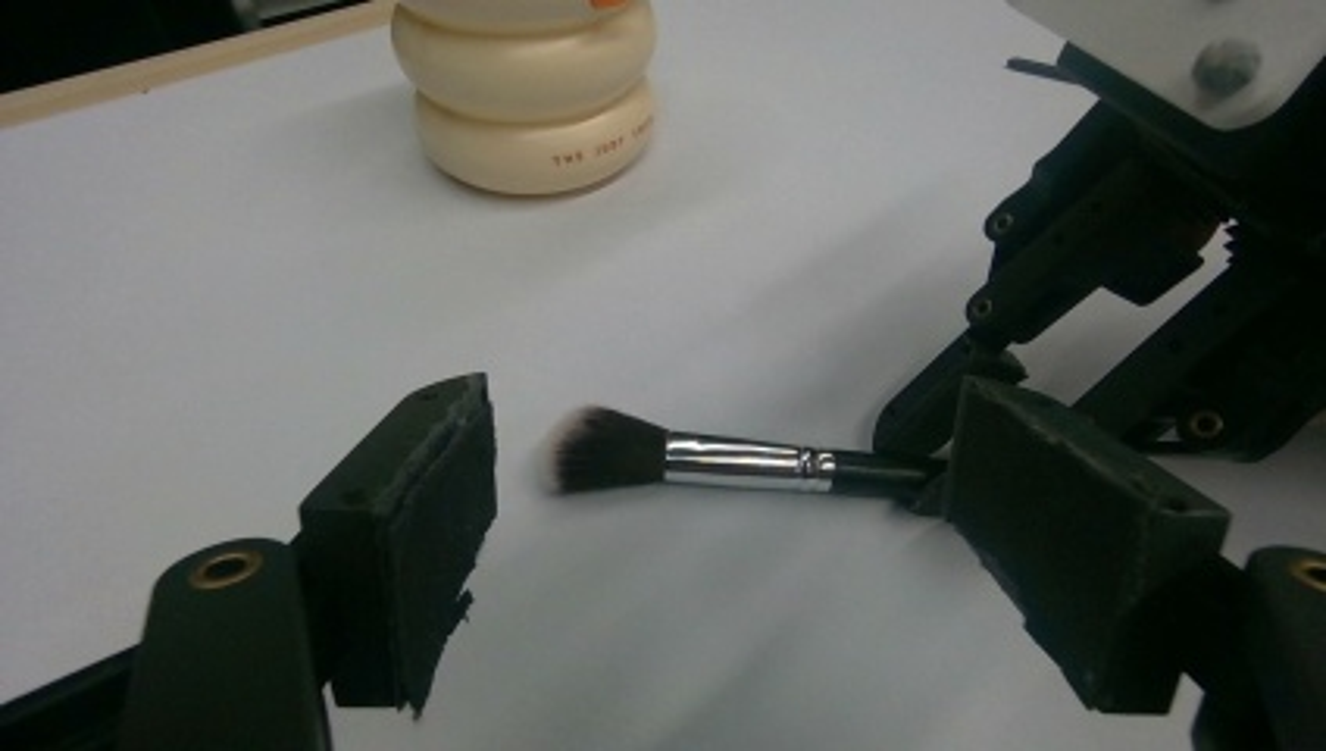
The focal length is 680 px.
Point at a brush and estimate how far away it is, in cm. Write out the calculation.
Pixel: (614, 452)
Edges: (552, 450), (930, 457)
Size in pixels = √((930 − 552)² + (457 − 450)²) = 378 px
True size ≈ 10.6 cm
Depth = focal length × true size / size in pixels = 680 × 10.6 / 378 = 19.1 cm
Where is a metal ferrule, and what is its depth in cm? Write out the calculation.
Pixel: (705, 461)
Edges: (669, 456), (834, 471)
Size in pixels = √((834 − 669)² + (471 − 456)²) = 166 px
True size ≈ 4.6 cm
Depth = focal length × true size / size in pixels = 680 × 4.6 / 166 = 18.8 cm
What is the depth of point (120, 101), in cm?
32.8
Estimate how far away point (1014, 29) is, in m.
0.404
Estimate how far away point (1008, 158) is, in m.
0.312
